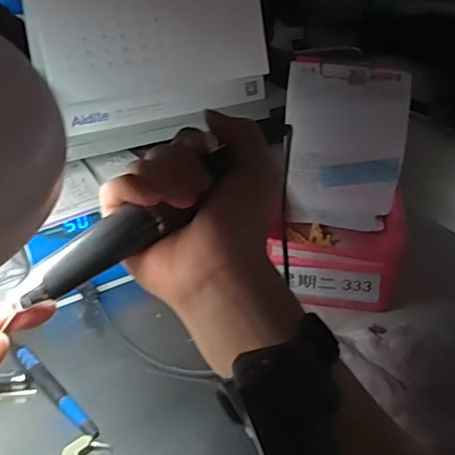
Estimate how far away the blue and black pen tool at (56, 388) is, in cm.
41.8
